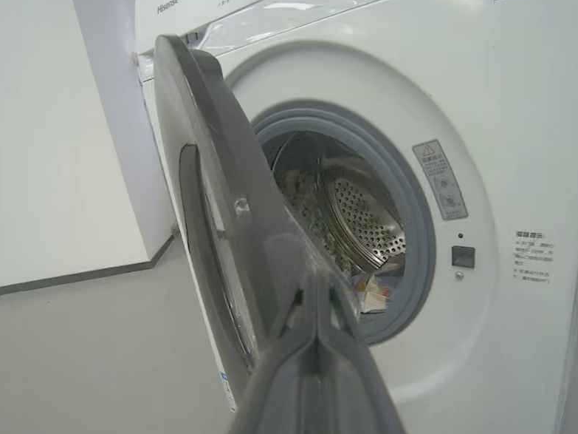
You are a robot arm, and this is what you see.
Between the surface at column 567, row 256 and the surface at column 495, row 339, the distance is 110 mm.
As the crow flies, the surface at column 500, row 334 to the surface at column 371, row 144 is 231 mm.
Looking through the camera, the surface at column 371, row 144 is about 392 mm away.
